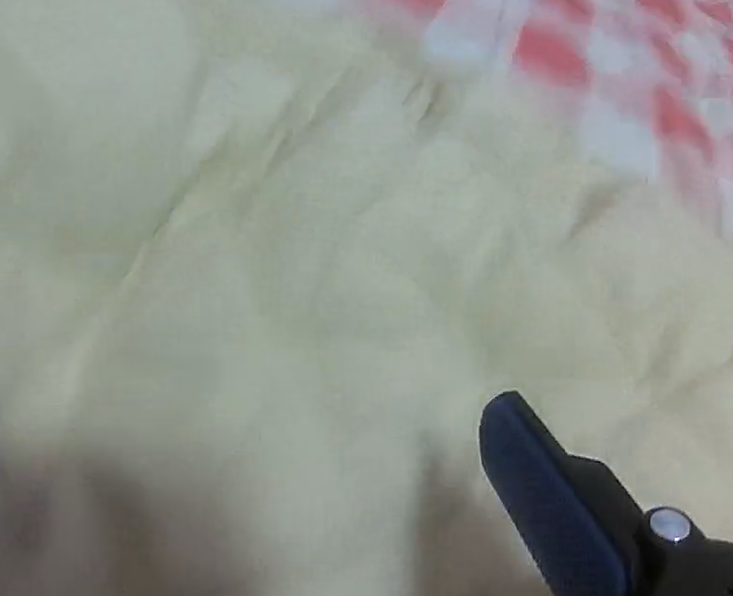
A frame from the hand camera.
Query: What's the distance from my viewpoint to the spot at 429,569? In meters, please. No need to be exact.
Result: 0.17 m
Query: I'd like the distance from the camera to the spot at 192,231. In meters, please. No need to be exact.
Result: 0.21 m
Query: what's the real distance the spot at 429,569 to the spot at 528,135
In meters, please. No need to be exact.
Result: 0.22 m
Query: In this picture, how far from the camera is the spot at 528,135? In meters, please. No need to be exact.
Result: 0.30 m
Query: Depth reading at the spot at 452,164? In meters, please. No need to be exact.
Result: 0.27 m
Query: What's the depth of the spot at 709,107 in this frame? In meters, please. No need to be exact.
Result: 0.41 m
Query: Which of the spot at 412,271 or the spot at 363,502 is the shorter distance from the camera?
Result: The spot at 363,502
